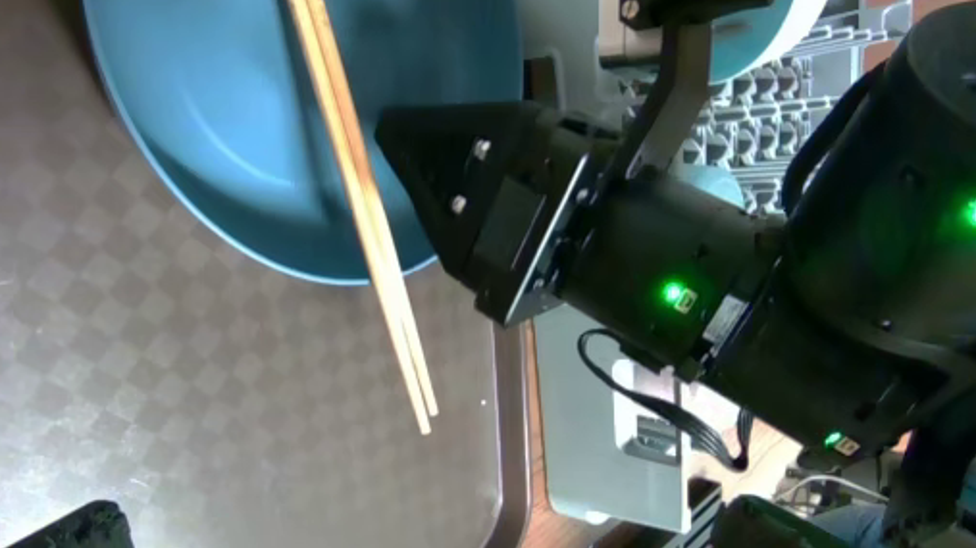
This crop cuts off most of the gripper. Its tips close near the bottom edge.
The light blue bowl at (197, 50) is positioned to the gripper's left.
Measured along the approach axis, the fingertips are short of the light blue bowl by 20.1 centimetres.
